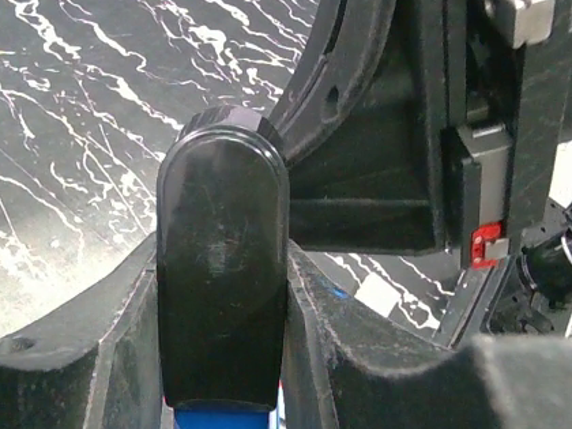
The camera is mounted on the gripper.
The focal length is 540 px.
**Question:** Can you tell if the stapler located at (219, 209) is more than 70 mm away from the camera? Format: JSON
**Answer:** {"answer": true}

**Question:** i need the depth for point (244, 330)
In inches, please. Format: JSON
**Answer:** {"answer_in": 4.6}

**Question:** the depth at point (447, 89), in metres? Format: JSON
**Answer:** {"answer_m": 0.128}

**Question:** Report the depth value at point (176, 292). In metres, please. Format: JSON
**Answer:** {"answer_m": 0.112}

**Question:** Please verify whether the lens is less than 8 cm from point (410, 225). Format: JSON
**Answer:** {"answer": false}

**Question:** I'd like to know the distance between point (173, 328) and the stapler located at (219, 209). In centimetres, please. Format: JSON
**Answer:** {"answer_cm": 3.0}

